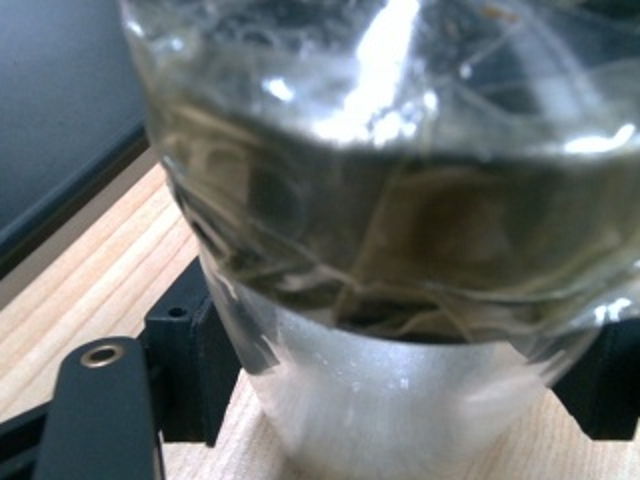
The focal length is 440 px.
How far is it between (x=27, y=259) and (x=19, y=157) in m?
0.053

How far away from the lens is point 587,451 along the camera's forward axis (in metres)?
0.094

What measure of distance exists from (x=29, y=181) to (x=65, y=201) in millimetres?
21

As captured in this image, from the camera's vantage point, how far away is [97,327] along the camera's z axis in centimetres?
12.2

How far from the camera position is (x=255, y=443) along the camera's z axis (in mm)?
98

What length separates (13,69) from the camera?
0.219 metres

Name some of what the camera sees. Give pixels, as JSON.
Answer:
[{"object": "clear jar", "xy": [433, 201]}]

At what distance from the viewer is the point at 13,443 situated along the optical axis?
0.063m

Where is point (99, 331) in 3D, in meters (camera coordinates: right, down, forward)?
(-0.061, 0.025, 0.121)

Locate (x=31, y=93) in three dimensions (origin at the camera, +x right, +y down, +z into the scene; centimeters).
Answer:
(-13.5, -6.9, 20.6)

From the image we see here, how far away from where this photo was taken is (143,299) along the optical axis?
0.433 ft

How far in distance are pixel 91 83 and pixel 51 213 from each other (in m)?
0.082

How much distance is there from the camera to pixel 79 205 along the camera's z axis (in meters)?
0.166

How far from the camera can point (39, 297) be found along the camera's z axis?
5.61 inches

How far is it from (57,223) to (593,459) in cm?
17.9
